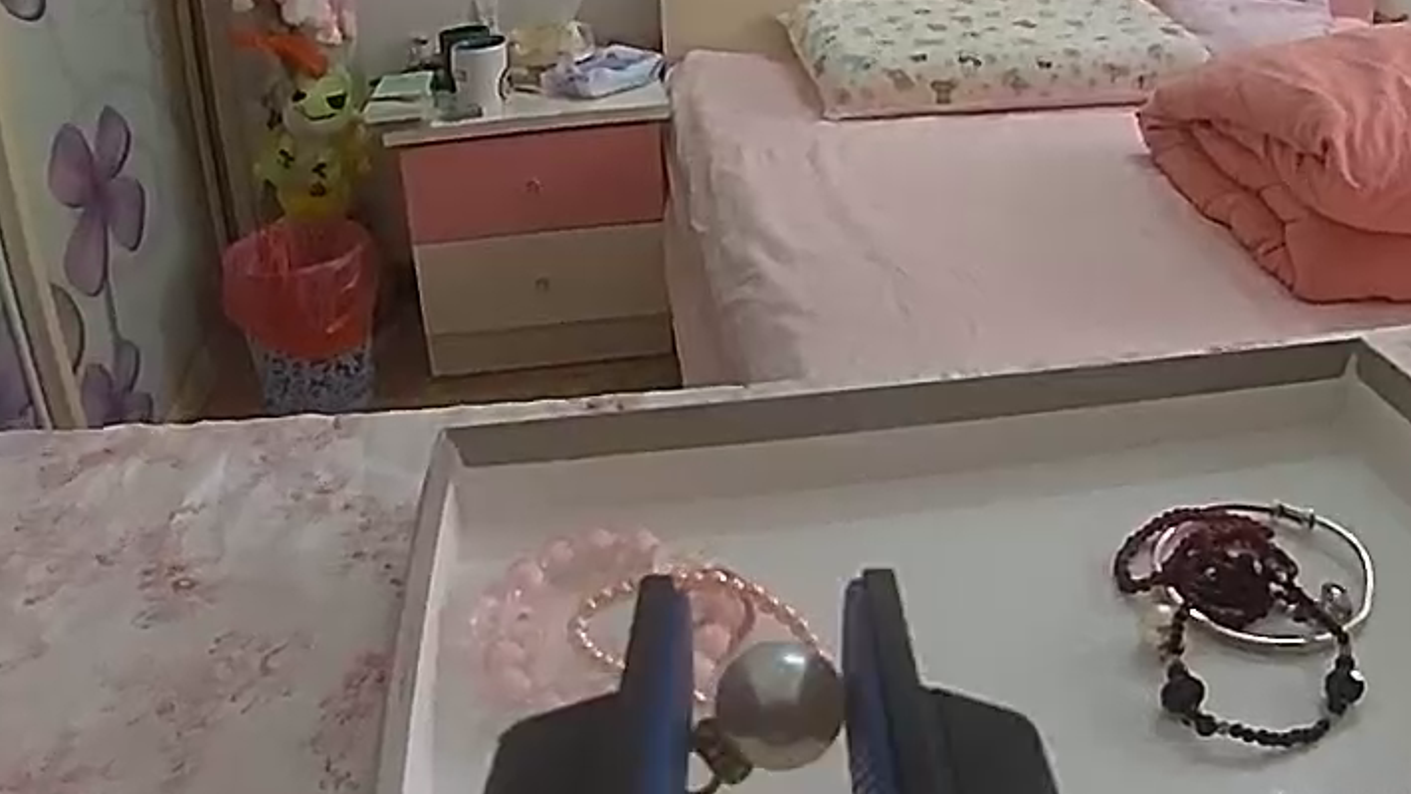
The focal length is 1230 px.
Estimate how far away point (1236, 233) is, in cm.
141.1
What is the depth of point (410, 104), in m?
1.945
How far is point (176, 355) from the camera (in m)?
1.929
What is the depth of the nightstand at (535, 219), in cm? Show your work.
Real span: about 46.2 cm
Opposite edges: (524, 97), (550, 364)
Span in the image = sqrt((550 - 524)^2 + (364 - 97)^2) = 268 px
Depth = focal length * real span / span in the image = 1230 * 46.2 / 268 = 212.0 cm
